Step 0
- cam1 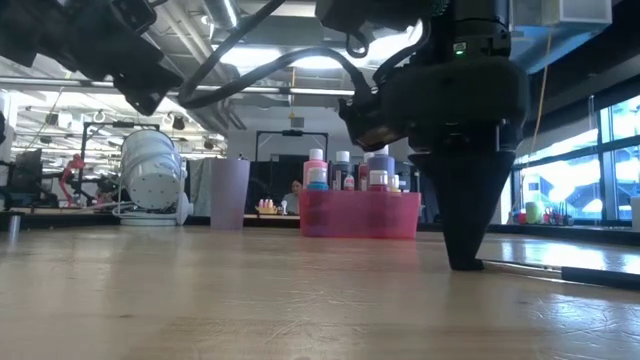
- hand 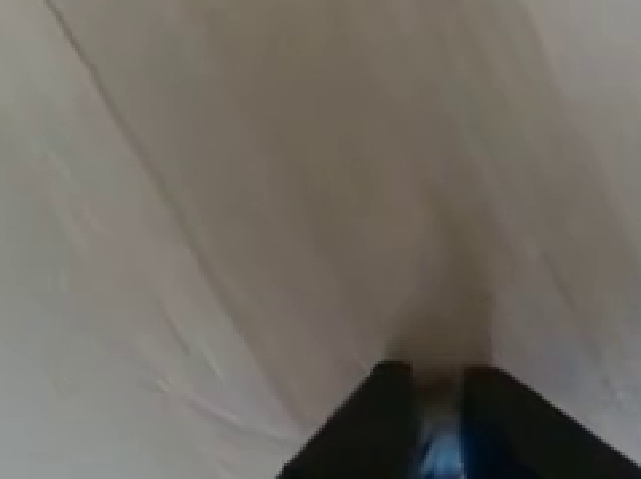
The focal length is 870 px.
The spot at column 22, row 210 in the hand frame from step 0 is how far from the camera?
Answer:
97 mm
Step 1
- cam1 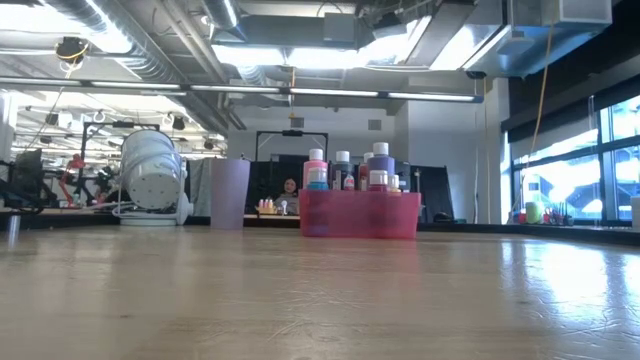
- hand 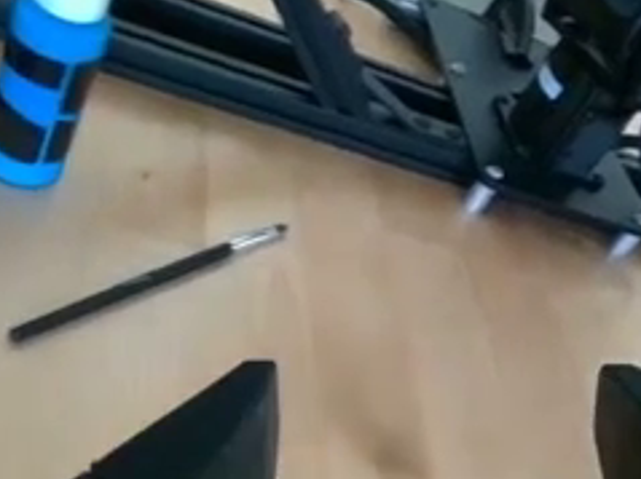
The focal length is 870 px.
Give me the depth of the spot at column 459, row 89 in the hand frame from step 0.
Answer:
92 mm
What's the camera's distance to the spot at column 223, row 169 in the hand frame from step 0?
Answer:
95 mm
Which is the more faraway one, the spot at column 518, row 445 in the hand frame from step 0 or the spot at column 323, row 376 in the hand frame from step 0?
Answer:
The spot at column 323, row 376 in the hand frame from step 0
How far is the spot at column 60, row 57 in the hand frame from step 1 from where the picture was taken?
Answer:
316 mm
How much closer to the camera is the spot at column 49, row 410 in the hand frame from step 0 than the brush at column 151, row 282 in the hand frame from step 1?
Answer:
238 mm
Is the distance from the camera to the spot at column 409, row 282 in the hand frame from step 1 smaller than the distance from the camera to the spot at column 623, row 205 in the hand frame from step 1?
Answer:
Yep
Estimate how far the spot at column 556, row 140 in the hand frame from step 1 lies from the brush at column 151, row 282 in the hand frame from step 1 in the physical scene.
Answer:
259 mm
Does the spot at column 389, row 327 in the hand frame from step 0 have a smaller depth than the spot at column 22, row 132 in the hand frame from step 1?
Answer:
Yep
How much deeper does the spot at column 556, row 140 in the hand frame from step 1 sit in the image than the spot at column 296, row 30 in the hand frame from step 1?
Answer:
64 mm
